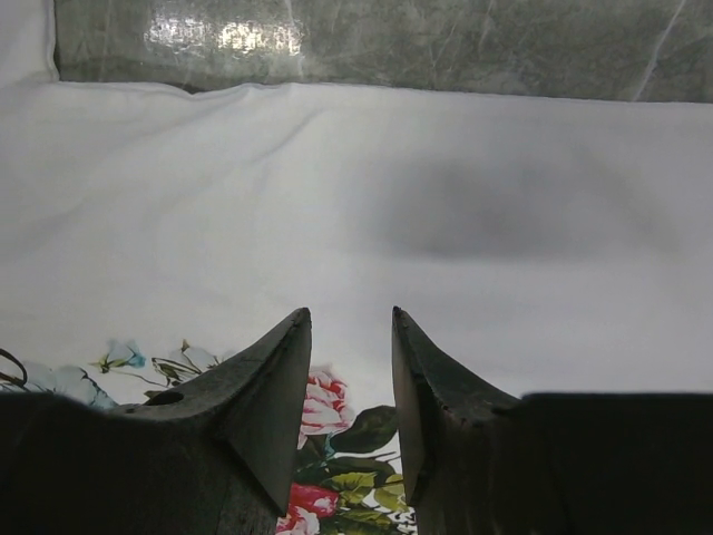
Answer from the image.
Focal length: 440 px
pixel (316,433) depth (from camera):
236 mm
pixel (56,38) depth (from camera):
157 mm
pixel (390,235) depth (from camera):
189 mm
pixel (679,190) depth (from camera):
180 mm
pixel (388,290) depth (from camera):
200 mm
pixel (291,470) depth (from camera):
119 mm
